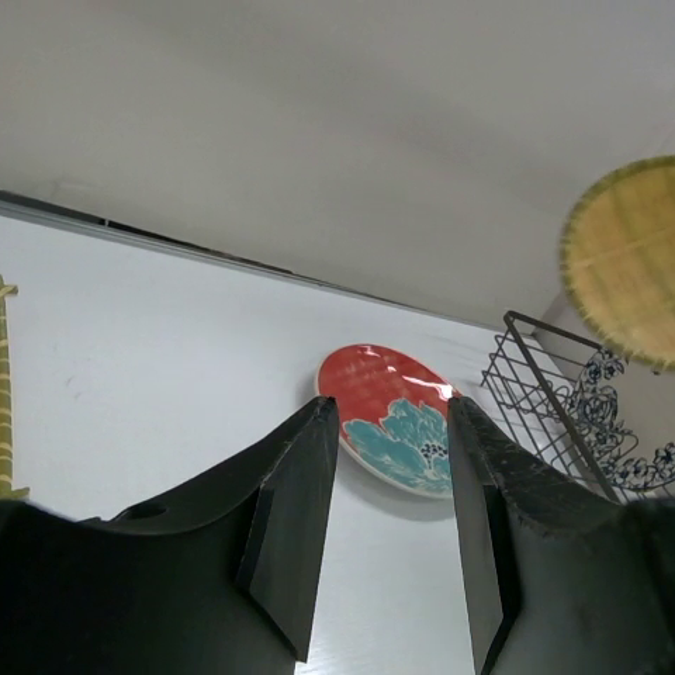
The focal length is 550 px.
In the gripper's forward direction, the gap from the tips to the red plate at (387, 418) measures 0.228 m.
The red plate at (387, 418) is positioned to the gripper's left.
